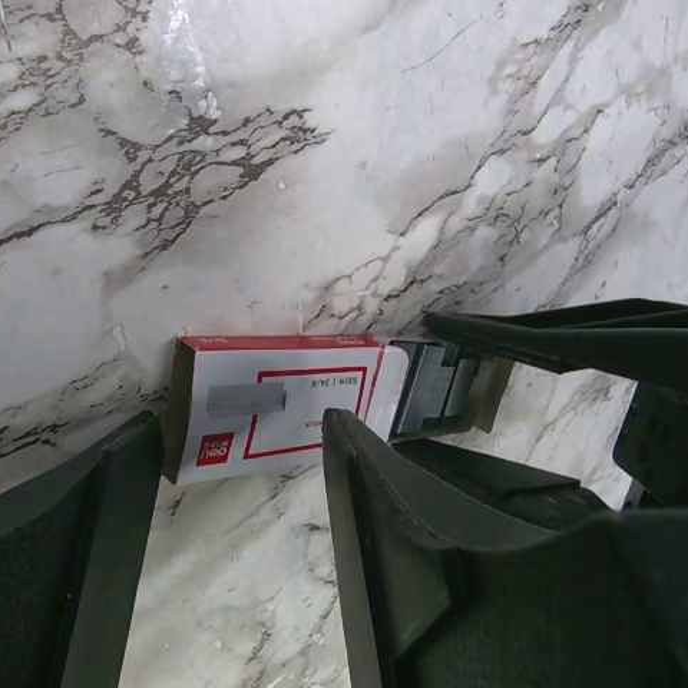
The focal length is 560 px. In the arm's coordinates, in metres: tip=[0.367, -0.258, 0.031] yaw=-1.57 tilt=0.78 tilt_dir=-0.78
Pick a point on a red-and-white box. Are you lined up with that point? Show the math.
Red-and-white box: at (251, 397)
Going straight down, the gripper lands at: (235, 418)
Error right in the image ≈ 0.005 m
Error up in the image ≈ 0.005 m
Image right, in the arm's axes = (cos(yaw), sin(yaw)) = (cos(-1.57), sin(-1.57)) = (0.001, -1.000)
Image up, in the arm's axes = (-sin(yaw), cos(yaw)) = (1.000, 0.001)
Move = error right × image right + error up × image up = 0.005 × (0.001, -1.000) + 0.005 × (1.000, 0.001) = (0.005, -0.005) m
Target = tip + move = (0.367, -0.258) + (0.005, -0.005) = (0.372, -0.263) m
Distance to move = √(0.005² + (-0.005)²) = 0.007 m
Lined up (within 0.02 m)? 0.007 < 0.02, so yes
